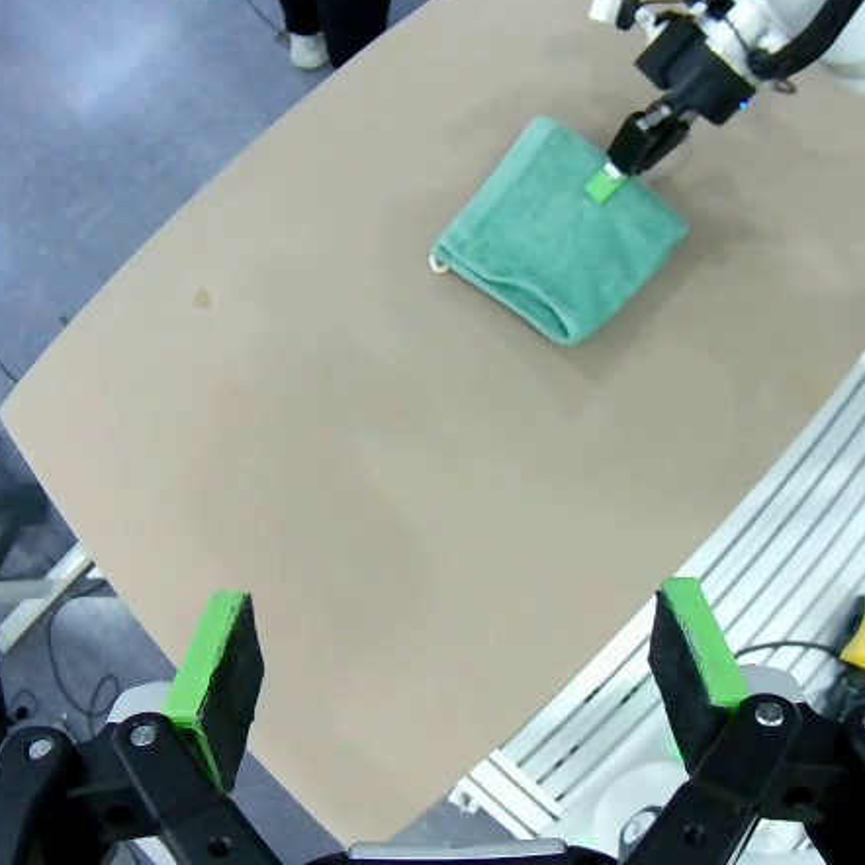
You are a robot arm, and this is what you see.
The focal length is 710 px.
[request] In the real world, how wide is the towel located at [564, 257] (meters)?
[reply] About 0.171 meters.
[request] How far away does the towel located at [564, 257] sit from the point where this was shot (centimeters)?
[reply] About 62.5 centimeters from the camera.
